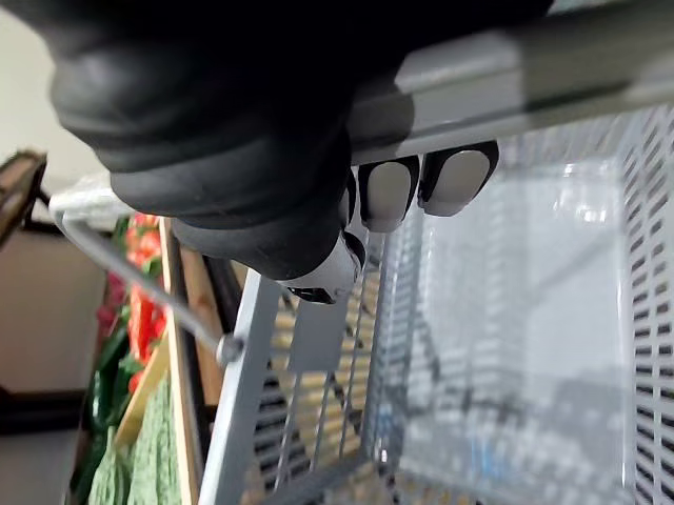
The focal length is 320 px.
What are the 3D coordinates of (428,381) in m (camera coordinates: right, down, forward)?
(0.101, 0.120, 0.322)

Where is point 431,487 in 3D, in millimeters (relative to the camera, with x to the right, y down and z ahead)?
(98, 215, 301)

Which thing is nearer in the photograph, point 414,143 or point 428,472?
point 414,143

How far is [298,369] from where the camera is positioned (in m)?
0.243

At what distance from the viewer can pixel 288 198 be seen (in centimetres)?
5.7

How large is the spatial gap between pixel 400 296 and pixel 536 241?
13.9 centimetres

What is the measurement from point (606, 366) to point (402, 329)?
0.172 meters

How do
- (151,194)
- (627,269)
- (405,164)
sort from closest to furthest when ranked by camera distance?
(151,194) → (405,164) → (627,269)

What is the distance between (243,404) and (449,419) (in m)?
0.214

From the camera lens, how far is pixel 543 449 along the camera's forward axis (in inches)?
10.49

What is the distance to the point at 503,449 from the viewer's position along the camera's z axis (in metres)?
0.281

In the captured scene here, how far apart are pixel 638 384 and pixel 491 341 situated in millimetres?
108

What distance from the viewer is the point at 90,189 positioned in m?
0.117

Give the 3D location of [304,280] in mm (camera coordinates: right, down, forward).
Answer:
(-7, 5, 93)

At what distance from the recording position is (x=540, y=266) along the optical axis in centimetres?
29.4

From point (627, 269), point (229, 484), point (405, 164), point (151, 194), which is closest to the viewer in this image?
point (151, 194)

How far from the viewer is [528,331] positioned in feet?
0.961

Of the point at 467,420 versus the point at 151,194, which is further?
the point at 467,420

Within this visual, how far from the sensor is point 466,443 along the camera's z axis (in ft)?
0.973

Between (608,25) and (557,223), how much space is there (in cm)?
29.6

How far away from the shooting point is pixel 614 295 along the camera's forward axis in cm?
26.3
